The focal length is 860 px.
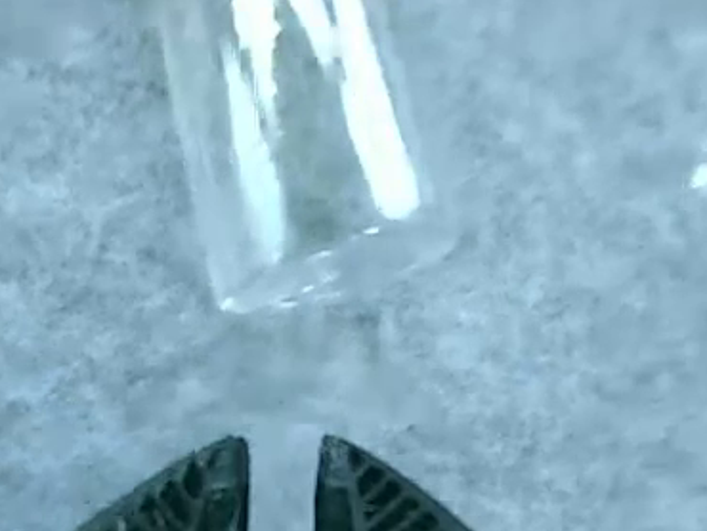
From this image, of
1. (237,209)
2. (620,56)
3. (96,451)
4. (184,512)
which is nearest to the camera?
(184,512)

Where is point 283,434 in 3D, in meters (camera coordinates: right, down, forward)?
(-0.013, 0.031, 0.157)

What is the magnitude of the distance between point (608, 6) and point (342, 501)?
148mm

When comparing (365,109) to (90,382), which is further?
(365,109)

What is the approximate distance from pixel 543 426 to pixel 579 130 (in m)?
0.07

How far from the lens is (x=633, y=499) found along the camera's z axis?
0.18 metres

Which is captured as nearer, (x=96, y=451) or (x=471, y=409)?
(x=96, y=451)

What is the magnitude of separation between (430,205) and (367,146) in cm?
1.8

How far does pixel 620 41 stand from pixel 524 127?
37 mm

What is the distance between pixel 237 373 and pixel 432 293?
0.144ft

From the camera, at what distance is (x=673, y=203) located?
0.662ft

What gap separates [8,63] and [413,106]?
8.1 cm

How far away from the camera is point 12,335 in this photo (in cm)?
14.5

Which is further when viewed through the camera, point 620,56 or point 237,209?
point 620,56

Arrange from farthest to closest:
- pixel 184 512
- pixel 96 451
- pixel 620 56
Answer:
pixel 620 56
pixel 96 451
pixel 184 512

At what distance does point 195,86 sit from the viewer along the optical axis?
17.0 cm

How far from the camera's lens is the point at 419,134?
18.4 centimetres

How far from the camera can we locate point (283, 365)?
0.526 feet

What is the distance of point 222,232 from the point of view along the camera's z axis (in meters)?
0.16

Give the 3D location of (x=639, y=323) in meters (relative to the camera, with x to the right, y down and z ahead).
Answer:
(0.062, 0.013, 0.190)

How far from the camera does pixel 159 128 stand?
16.5 centimetres

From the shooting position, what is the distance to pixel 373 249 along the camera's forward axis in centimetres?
17.3

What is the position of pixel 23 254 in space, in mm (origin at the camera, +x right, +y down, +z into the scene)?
(-58, -2, 150)
